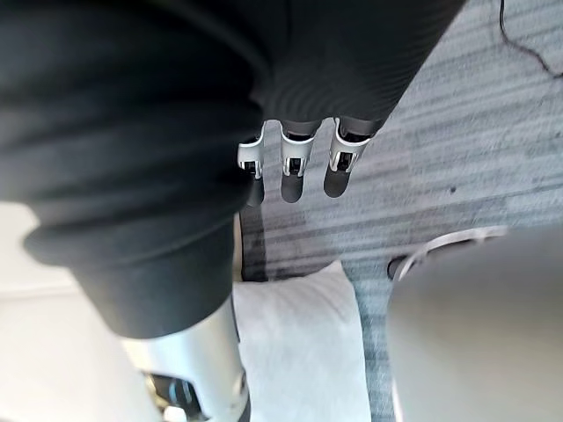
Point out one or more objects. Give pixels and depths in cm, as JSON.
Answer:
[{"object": "grey cushion", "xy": [299, 352], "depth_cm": 40.9}]

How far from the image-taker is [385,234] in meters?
0.556

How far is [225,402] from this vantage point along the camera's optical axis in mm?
77

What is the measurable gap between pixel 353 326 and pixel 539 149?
463 millimetres

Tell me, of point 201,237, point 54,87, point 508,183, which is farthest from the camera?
point 508,183

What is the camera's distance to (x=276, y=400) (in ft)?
1.226

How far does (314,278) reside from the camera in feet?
1.785

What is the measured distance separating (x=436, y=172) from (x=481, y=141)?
0.093m

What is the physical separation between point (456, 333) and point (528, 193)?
1.682 ft

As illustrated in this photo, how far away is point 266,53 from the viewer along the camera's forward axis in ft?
0.189

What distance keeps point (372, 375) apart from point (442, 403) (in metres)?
0.478

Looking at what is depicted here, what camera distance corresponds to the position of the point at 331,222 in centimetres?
60.2

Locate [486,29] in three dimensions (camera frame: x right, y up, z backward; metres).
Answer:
(0.413, 0.378, -0.512)

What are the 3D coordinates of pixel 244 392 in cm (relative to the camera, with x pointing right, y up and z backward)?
(-0.9, -5.4, -8.4)

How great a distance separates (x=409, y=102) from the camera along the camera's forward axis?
0.557 meters

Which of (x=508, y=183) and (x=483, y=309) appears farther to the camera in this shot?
(x=508, y=183)

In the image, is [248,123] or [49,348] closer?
[248,123]

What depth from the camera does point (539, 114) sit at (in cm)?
47.3
